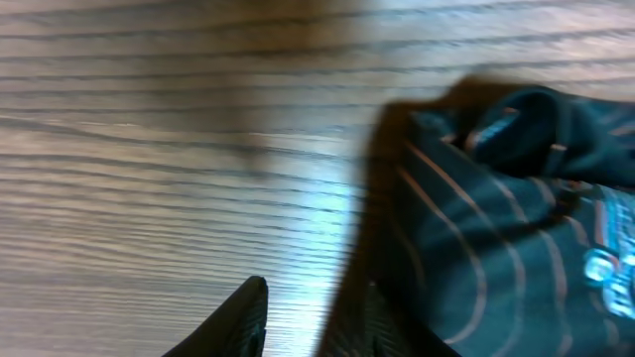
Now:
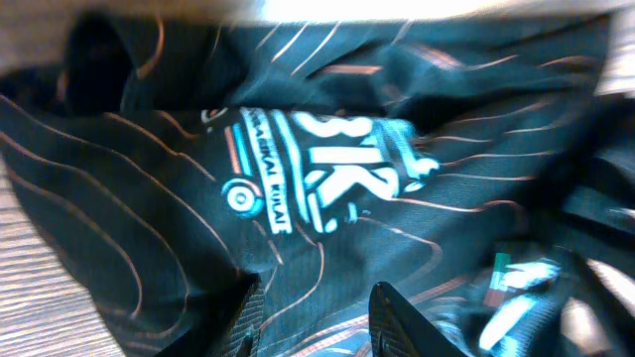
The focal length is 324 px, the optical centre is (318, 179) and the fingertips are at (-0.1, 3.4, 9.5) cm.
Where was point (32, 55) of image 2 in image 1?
[409, 93]
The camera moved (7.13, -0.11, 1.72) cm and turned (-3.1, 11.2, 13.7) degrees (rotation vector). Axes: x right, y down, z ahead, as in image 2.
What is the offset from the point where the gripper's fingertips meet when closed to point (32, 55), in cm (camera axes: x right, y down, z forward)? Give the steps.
Same point in image 1: (409, 93)
Lens distortion: small
Corrected for the turn = (409, 93) rotated by (3.1, -11.2, -13.7) degrees = (321, 65)
Parallax in x = 321 - 32 = 289 px
Pixels from centre = 321 - 318 = 3 px
Depth = (focal length * move right - pixels from centre * move ahead) / parallax = (324 * 7.13 - 3 * 1.72) / 289 = (2310.12 - 5.16) / 289 = 2304.96 / 289 = 8.0 cm
Right of the camera = (x - centre x) * depth / focal length = (32 - 318) * 8.0 / 324 = -7.1 cm
Down from the camera = (y - centre y) * depth / focal length = (55 - 179) * 8.0 / 324 = -3.1 cm
From the fingertips = (right, down, depth) - fingertips = (-7.1, -3.1, 8.0) - (-0.1, 3.4, 9.5) = (-7.0, -6.5, -1.5) cm
Would closing now pinch that exact spot? no
